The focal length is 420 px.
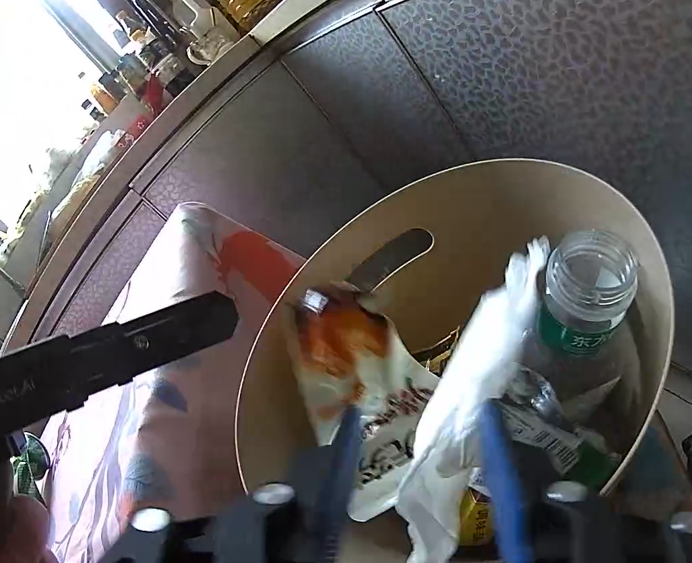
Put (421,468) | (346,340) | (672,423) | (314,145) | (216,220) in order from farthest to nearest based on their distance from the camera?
(314,145), (672,423), (216,220), (346,340), (421,468)

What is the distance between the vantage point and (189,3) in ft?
2.87

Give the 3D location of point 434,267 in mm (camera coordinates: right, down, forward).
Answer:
(58, -10, 268)

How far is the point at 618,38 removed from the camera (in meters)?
0.23

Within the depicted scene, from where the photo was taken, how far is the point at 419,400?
7.45 inches

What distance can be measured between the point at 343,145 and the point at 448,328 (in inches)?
27.04

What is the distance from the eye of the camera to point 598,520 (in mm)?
56

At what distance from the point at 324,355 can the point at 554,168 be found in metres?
0.15

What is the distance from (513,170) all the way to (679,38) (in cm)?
18.3

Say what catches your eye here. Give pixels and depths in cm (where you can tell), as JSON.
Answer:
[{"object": "wrapper", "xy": [348, 365], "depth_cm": 20.9}, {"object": "white crumpled plastic bag", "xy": [471, 393]}, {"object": "clear bottle", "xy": [585, 298]}]

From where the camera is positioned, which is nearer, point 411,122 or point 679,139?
point 679,139

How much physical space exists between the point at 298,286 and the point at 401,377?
0.10 meters

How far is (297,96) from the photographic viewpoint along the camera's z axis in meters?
0.80

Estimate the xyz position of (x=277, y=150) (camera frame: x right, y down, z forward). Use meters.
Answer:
(-0.147, -0.268, 0.818)

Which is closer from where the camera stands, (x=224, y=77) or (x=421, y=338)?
(x=421, y=338)

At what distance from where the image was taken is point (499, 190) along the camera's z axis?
8.32 inches

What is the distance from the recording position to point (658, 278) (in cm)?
11.4

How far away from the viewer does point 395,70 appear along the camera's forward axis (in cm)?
51.6
